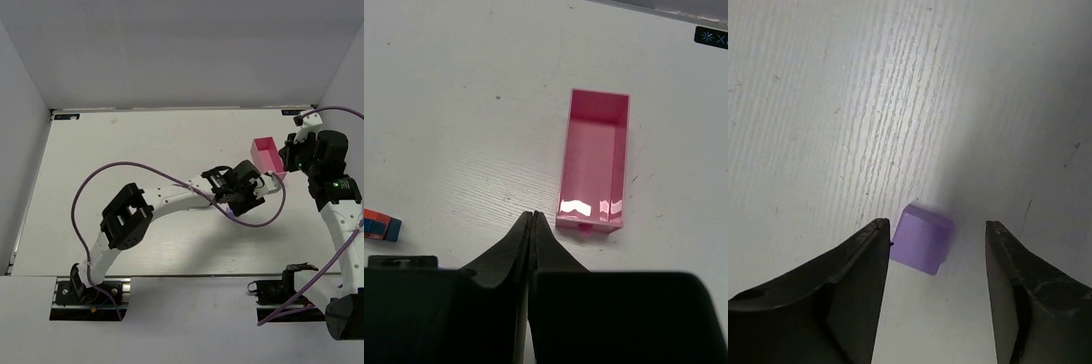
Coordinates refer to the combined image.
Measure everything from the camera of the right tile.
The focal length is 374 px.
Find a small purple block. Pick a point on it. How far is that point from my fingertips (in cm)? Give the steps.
Where the fingertips would meet: at (936, 228), depth: about 14.9 cm
Small purple block: at (919, 241), depth: about 20.4 cm
Ahead = object depth - fingertip depth = 20.4 - 14.9 = 5.5 cm
Right of the fingertips: about -1.1 cm
Down from the fingertips: about 1.3 cm
Distance = sqrt(ahead^2 + right^2 + down^2) = sqrt(5.5^2 + (-1.1)^2 + 1.3^2) = 5.8 cm
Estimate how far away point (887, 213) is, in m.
0.22
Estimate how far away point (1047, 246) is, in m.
0.21
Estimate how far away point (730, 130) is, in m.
0.21
